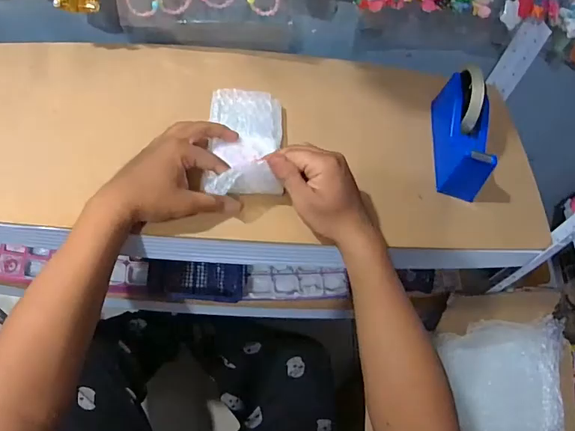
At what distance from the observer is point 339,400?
69.3cm

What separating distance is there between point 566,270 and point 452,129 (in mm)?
1162

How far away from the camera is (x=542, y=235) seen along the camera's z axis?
23.13 inches

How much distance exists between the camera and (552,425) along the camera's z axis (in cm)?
68.2

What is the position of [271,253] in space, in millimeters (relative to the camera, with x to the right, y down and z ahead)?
(-24, 58, 714)

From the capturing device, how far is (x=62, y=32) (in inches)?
23.19

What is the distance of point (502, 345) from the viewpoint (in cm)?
73.8

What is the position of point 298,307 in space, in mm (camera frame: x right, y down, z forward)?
(20, 140, 703)

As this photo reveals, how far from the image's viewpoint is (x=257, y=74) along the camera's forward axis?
595 millimetres

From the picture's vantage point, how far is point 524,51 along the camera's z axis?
2.100 ft

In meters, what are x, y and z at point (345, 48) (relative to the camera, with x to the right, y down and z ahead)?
(0.100, -0.251, 0.681)

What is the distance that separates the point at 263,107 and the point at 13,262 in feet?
1.39

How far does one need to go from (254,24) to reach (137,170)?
32.2cm

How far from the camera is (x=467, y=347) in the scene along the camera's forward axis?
28.42 inches

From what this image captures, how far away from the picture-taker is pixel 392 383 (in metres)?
0.43
